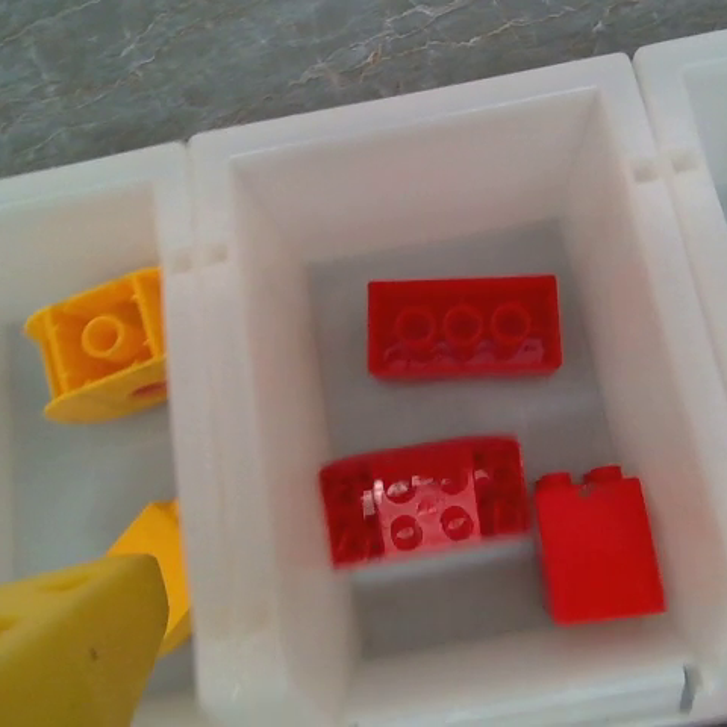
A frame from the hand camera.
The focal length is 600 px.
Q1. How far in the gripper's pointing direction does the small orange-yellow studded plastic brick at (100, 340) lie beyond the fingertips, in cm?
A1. The small orange-yellow studded plastic brick at (100, 340): 10.3 cm.

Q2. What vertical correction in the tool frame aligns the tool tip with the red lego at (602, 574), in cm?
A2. The up/down move of the end effector in its own frame that lines it up with the red lego at (602, 574) is 5.9 cm down.

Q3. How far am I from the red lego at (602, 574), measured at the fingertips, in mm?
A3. Approximately 97 mm.

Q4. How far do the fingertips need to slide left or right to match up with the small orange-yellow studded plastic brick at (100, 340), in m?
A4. Just about 0.111 m left.

